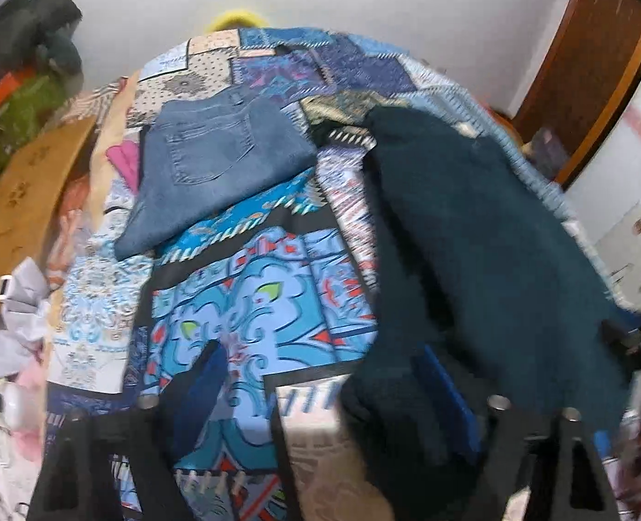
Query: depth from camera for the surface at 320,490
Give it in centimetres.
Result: Depth: 9.7 cm.
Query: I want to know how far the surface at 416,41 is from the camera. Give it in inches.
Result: Its depth is about 49.2 in.
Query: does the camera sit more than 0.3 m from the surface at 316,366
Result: No.
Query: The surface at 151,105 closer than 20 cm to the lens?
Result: No.
